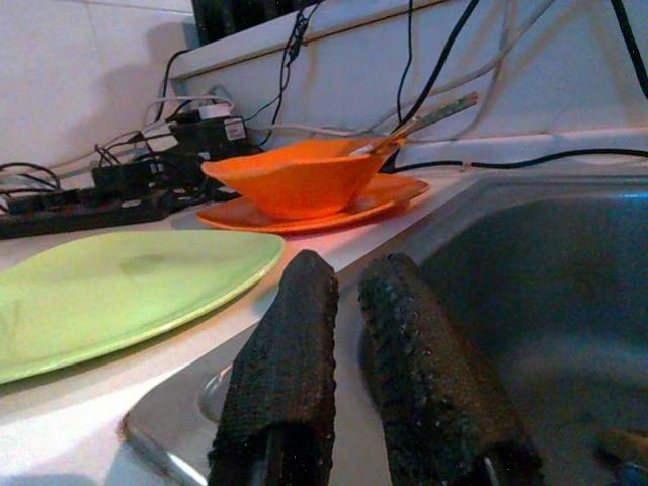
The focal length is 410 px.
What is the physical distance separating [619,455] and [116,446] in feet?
1.173

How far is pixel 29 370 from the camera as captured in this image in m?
0.169

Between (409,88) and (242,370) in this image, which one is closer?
(242,370)

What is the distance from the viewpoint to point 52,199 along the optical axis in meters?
0.543

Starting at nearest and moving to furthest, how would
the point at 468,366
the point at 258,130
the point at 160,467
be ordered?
the point at 468,366 < the point at 160,467 < the point at 258,130

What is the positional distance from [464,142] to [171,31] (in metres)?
0.665

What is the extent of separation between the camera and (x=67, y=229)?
1.728 feet

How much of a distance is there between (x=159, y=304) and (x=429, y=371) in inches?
8.44

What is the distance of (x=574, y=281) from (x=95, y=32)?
858mm

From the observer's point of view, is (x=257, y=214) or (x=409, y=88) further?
(x=409, y=88)

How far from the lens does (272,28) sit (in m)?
0.628

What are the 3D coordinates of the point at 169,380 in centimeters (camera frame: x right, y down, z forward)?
(-6.6, 6.1, 17.0)

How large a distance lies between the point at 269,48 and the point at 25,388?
0.600 meters

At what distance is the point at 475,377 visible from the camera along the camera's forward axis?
0.061 meters

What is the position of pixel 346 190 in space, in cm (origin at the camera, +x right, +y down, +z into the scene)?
(2.1, -4.1, 36.2)

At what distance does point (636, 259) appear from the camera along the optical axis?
13.88 inches

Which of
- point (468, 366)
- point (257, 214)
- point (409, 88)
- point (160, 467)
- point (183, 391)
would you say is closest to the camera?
point (468, 366)

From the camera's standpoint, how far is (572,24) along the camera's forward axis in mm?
397

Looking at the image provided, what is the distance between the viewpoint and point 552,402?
361 mm

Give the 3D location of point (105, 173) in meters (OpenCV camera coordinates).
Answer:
(-0.273, -0.079, 0.499)

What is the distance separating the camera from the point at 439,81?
0.488 meters

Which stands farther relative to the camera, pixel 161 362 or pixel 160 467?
pixel 161 362

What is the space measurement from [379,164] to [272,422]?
322 mm
